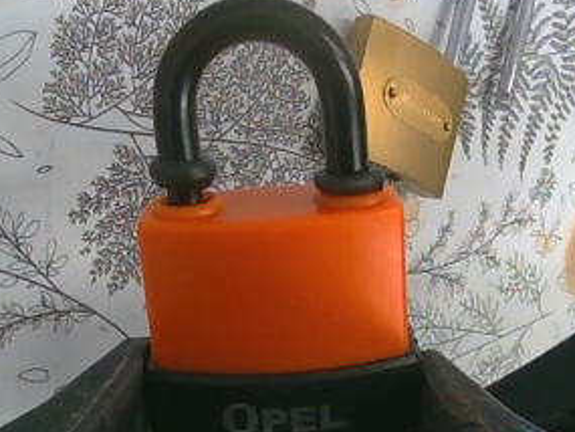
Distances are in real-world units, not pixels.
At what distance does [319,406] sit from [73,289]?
0.104 metres

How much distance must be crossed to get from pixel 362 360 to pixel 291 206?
2.7cm

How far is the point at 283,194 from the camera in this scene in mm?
127

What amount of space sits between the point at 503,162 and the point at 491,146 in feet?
0.042

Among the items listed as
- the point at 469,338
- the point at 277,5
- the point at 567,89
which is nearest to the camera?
the point at 277,5

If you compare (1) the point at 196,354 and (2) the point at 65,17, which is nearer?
(1) the point at 196,354

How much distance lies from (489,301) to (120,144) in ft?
0.659

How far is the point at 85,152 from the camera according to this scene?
205 millimetres

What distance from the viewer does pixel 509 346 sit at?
0.369 metres

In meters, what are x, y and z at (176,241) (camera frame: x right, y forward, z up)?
(-0.017, 0.119, -0.004)

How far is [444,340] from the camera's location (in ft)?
1.086

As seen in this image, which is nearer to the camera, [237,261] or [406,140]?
[237,261]

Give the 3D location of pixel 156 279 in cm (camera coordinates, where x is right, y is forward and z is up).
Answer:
(-2.0, 12.2, -1.0)

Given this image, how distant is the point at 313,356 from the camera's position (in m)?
0.124

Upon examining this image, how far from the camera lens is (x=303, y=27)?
0.113 meters

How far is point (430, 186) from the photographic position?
279 mm

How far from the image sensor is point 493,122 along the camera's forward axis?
33.0cm

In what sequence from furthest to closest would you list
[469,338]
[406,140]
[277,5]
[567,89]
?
[567,89] > [469,338] > [406,140] > [277,5]

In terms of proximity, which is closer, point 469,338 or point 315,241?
point 315,241

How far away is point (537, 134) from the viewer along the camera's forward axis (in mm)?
356

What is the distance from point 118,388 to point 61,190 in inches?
3.73

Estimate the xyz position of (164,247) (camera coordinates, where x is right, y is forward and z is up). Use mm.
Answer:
(-19, 120, -5)
